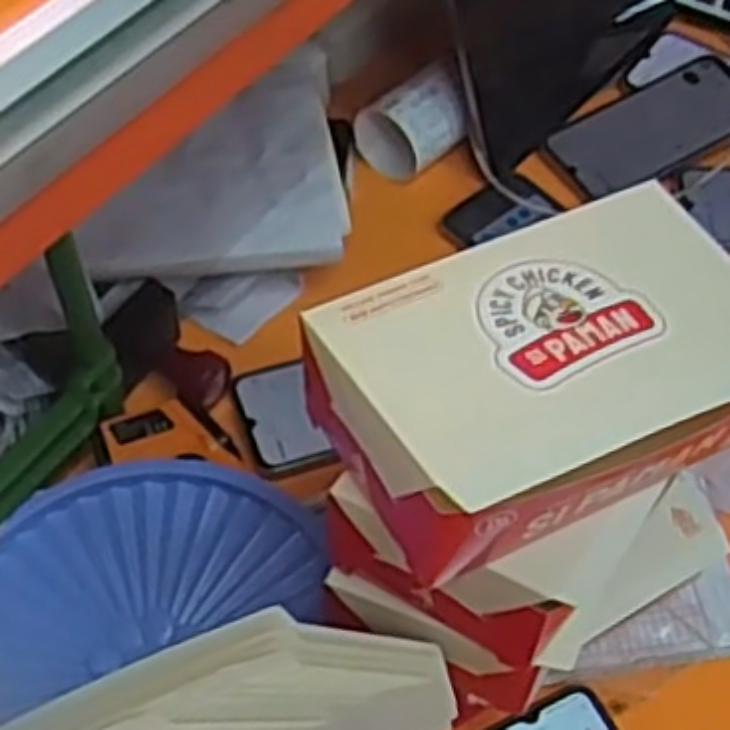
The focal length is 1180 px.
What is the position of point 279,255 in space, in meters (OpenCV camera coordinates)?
(-0.054, -0.069, 0.799)

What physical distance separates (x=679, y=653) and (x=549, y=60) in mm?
516

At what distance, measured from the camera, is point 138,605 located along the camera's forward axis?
2.222ft

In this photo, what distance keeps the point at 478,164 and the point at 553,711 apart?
42.4 centimetres

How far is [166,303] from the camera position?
2.594 feet

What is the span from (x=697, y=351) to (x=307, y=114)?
1.415ft

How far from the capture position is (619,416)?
0.437m

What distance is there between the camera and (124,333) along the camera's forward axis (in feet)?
2.614

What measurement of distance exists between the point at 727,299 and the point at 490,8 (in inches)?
21.68

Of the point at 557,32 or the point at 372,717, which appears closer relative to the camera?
the point at 372,717

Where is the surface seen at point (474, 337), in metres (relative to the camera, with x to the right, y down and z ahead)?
(0.043, -0.010, 0.469)

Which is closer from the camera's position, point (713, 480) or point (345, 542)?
point (345, 542)

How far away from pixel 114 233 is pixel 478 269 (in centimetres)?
35.7

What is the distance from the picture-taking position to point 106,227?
788 mm

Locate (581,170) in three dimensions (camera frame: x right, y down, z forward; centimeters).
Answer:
(16.2, -14.2, 90.0)

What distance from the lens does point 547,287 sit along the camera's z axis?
489 mm

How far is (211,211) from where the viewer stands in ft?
2.608

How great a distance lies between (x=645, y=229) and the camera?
51.6 centimetres

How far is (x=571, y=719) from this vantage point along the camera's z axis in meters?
0.629

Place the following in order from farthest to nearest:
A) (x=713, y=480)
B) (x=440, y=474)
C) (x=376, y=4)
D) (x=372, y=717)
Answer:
(x=376, y=4) → (x=713, y=480) → (x=372, y=717) → (x=440, y=474)

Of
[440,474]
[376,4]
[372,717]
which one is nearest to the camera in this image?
[440,474]

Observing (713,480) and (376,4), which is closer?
(713,480)

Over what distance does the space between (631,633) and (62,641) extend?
324mm
